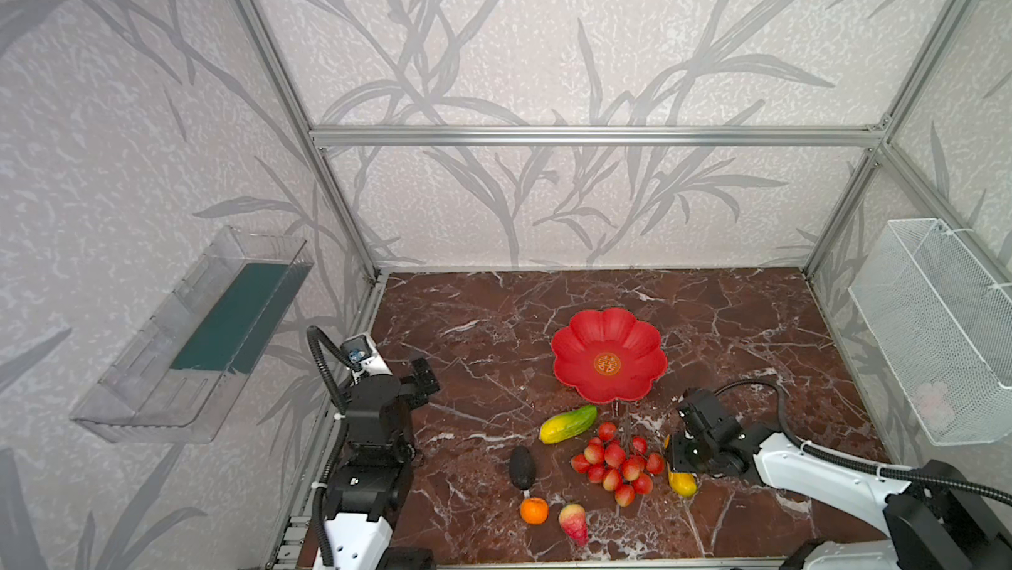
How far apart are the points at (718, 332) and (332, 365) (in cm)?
93.1
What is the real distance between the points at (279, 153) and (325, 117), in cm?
11.9
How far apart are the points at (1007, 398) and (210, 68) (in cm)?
125.2
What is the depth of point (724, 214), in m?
1.156
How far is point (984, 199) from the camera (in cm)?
76.9
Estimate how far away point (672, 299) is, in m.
1.174
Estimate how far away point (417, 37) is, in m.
0.836
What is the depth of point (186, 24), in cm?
68.0
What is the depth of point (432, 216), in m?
1.150
